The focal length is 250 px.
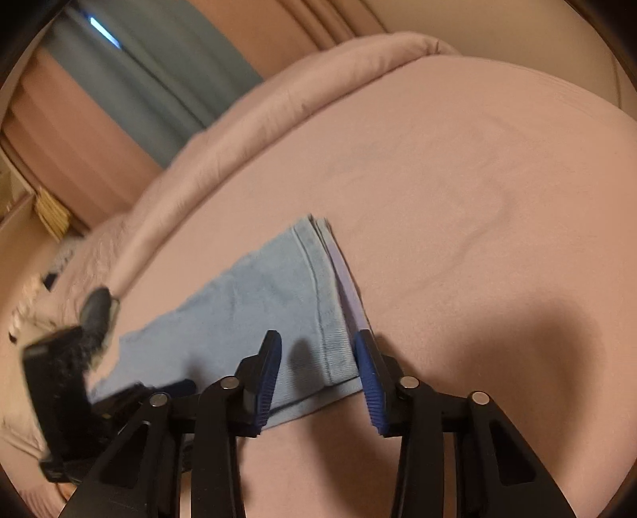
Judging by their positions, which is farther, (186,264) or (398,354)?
(186,264)

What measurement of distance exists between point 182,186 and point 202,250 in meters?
0.256

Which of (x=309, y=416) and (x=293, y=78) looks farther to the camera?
(x=293, y=78)

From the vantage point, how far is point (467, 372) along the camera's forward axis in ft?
0.296

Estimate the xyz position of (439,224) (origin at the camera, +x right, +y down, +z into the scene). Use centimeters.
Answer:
(7.7, -2.9, 13.9)

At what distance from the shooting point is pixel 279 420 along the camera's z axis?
5.10 inches

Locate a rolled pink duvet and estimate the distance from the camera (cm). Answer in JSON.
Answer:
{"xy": [279, 104], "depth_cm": 41.0}

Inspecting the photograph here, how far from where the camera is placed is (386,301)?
13.6cm

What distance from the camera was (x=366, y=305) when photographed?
14.3 centimetres

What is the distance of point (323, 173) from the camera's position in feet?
0.843

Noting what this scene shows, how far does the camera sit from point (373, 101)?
0.305 meters

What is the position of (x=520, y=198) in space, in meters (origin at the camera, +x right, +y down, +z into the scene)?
(0.127, -0.046, 0.109)

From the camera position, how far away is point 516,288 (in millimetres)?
93

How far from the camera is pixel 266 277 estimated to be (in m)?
0.204

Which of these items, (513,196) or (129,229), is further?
(129,229)

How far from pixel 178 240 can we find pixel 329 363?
0.496 metres

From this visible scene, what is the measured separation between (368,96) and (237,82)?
3.060 ft

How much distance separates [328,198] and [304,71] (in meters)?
0.448
